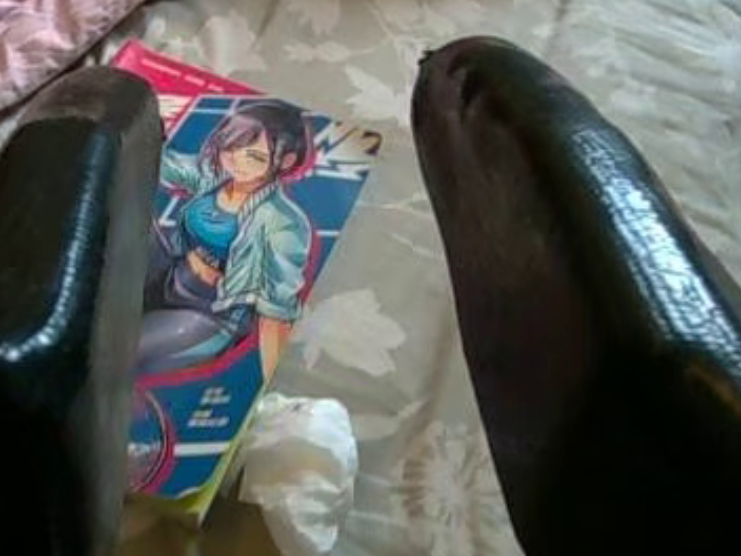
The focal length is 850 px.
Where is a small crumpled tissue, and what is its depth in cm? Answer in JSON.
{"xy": [299, 474], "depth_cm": 32.6}
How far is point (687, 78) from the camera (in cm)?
52.3
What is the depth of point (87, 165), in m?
0.071
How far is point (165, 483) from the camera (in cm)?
31.2
